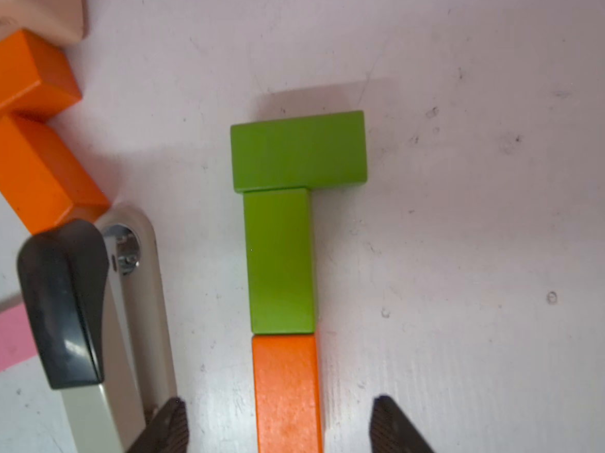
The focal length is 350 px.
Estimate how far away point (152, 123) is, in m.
0.20
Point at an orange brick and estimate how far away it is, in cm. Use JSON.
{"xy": [288, 406], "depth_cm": 15.6}
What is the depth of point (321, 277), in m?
0.18
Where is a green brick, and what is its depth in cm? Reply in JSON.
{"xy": [298, 150], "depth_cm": 15.6}
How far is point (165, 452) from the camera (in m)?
0.08
